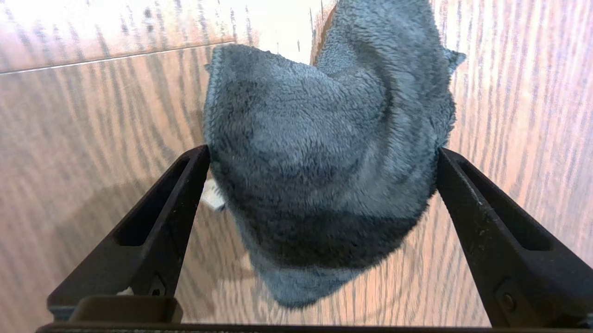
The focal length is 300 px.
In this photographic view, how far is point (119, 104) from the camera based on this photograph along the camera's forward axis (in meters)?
0.15

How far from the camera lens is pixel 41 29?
135mm

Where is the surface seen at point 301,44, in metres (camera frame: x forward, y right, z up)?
(0.152, 0.004, 0.062)

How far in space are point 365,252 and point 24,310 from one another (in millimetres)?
210

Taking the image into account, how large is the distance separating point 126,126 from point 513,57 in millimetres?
213

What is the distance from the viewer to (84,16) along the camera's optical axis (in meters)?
0.14

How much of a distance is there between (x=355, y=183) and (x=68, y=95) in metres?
0.14

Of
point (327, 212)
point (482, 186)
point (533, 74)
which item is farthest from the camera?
point (533, 74)

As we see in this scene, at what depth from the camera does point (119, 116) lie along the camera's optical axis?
0.495 feet

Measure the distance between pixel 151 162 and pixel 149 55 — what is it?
0.179ft

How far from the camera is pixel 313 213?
0.419 ft

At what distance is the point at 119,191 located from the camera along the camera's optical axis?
16.4 cm

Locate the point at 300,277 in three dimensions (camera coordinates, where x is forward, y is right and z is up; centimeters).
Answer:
(14.6, 0.3, -5.5)

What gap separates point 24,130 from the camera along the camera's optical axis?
14.7 cm

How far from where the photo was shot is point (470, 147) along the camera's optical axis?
0.18 meters

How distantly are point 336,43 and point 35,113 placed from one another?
0.485 ft

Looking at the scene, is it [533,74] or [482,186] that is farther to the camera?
[533,74]

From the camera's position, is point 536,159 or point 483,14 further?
point 536,159

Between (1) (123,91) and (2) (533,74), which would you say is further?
(2) (533,74)

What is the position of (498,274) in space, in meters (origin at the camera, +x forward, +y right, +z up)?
(0.081, 0.057, -0.031)

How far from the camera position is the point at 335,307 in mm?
213

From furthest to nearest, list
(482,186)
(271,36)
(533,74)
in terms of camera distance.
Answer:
(533,74) → (271,36) → (482,186)
